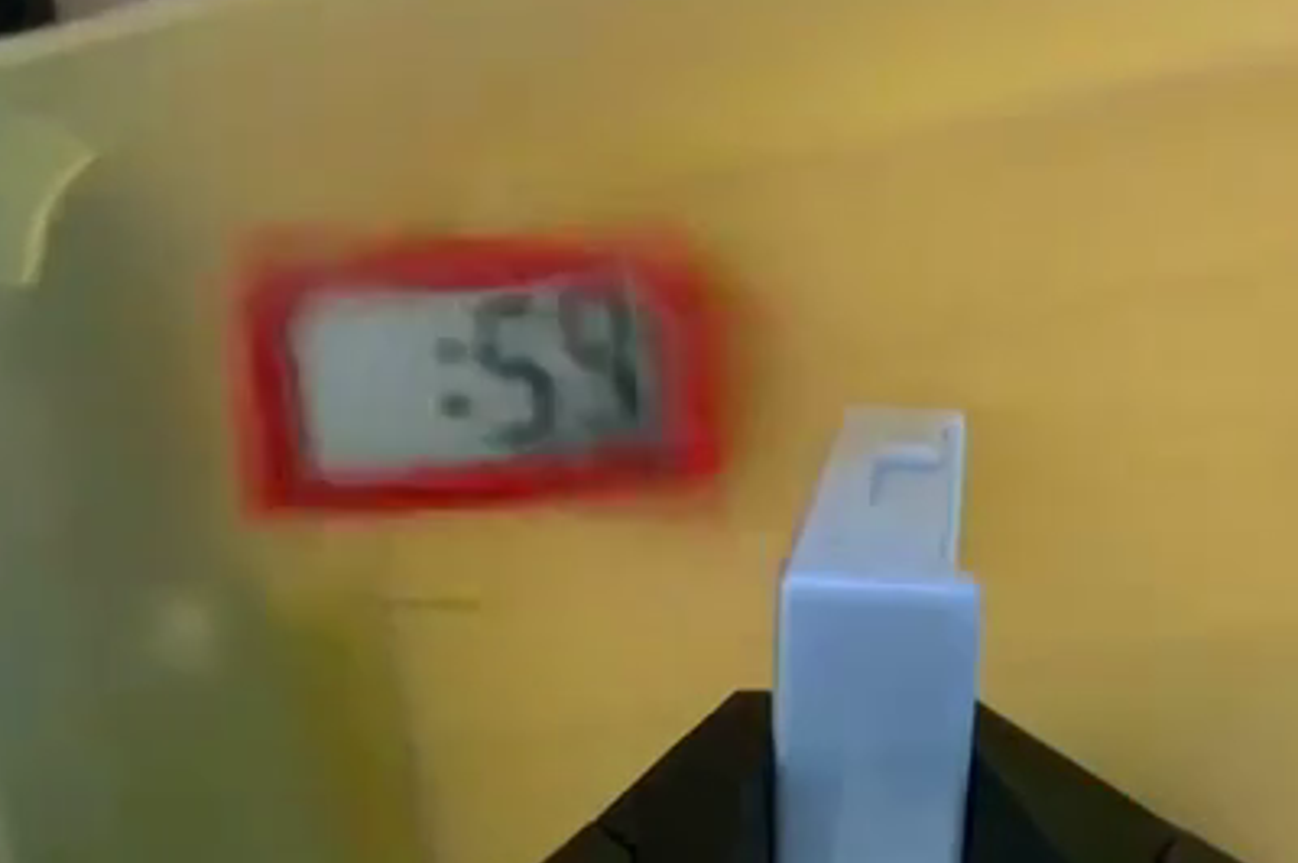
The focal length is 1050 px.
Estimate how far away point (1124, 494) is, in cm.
14.6
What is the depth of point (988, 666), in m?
0.153
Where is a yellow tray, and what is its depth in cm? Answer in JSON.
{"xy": [1260, 416], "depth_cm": 14.2}
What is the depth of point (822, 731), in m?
0.087
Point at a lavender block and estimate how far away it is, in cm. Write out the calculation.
Pixel: (874, 725)
Endpoints: (778, 667), (979, 679)
Span in pixels = √((979 - 778)² + (679 - 667)²) = 201 px
True span ≈ 1.6 cm
Distance from the camera = focal length × true span / span in pixels = 1050 × 1.6 / 201 = 8.4 cm
